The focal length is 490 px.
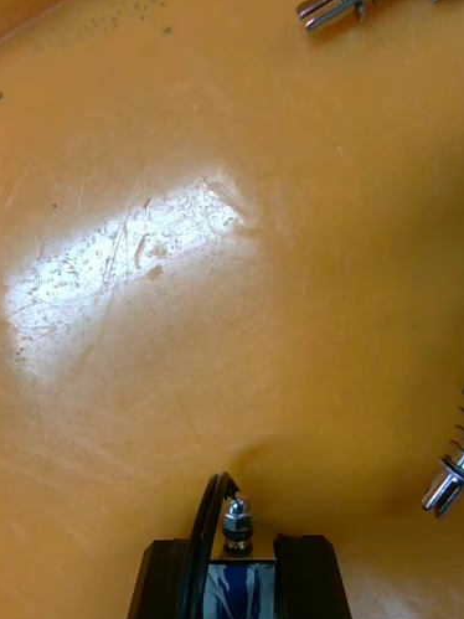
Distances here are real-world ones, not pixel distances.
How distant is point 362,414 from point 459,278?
33 mm

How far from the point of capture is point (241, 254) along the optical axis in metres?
0.100

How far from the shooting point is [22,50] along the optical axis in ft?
0.341

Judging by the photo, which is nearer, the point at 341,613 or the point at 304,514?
the point at 341,613

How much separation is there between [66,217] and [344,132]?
0.060m

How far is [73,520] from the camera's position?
111mm

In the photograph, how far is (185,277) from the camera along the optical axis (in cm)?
10.2

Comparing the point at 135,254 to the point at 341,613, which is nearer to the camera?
the point at 341,613

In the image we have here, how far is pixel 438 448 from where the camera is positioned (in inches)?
3.77

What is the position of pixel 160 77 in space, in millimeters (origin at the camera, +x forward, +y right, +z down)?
(99, -14, -47)

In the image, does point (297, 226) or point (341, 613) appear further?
point (297, 226)

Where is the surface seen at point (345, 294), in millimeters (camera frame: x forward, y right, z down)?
(97, 23, -3)

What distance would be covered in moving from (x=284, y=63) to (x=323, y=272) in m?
0.041

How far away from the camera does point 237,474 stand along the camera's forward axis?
0.339ft

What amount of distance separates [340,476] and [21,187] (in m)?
0.091

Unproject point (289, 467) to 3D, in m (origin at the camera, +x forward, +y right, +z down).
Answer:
(0.101, 0.012, 0.033)

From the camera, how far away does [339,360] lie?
0.321 feet

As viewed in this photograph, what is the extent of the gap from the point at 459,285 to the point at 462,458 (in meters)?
0.032

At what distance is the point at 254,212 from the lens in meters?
0.098

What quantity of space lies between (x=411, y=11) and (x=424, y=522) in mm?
100

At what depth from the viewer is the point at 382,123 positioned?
0.305 feet
